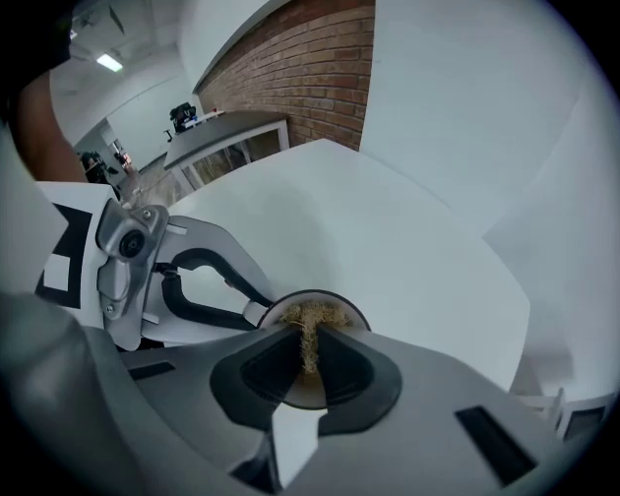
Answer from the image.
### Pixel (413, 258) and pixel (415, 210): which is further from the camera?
pixel (415, 210)

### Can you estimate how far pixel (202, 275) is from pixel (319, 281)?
7.5 inches

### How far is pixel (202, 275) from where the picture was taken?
8.3 inches

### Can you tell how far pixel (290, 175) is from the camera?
13.2 inches

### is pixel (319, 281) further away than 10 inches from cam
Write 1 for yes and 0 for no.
0

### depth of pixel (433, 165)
10.2 inches

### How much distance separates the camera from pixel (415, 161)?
11.4 inches

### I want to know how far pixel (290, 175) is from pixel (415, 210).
11.6 inches

